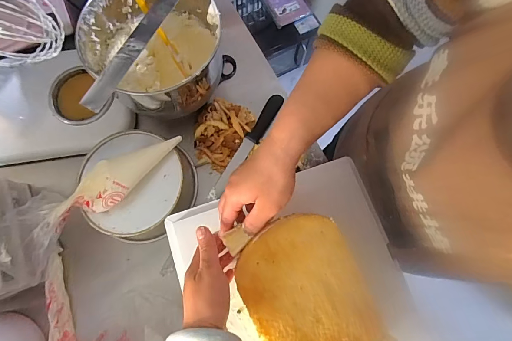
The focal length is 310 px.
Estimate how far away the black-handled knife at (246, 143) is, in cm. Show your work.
Opposite edges: (280, 95), (213, 199)
Actual span across the view ~ 25.5 cm
Apparent span = sqrt((280 - 213)**2 + (199 - 95)**2) = 124 px
Distance from the camera = focal length * actual span / apparent span = 310 * 25.5 / 124 = 63.8 cm
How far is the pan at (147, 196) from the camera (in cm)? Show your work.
Opposite edges: (79, 179), (197, 179)
Actual span across the view ~ 21.7 cm
Apparent span = 197 - 79 = 118 px
Distance from the camera = focal length * actual span / apparent span = 310 * 21.7 / 118 = 57.0 cm
